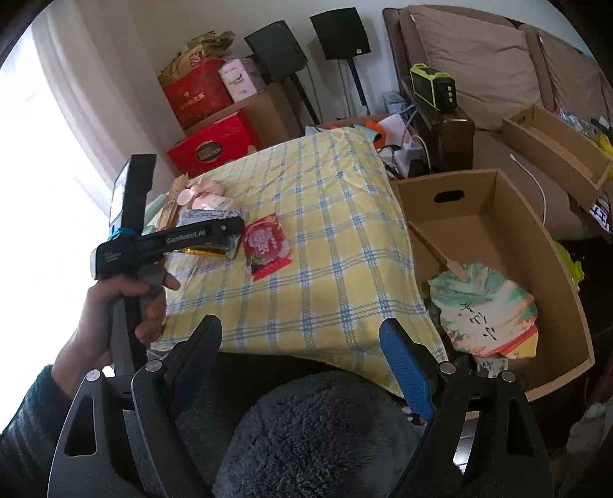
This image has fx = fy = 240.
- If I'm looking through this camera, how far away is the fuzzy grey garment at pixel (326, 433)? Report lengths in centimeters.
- 11.5 centimeters.
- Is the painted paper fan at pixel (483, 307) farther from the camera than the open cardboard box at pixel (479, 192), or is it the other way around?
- The open cardboard box.
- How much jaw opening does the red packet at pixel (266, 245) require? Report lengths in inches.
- 1.8 inches.
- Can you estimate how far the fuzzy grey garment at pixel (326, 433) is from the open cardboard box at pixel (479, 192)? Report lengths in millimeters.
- 478 millimeters.
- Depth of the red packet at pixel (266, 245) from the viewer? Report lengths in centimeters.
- 24.1 centimeters.
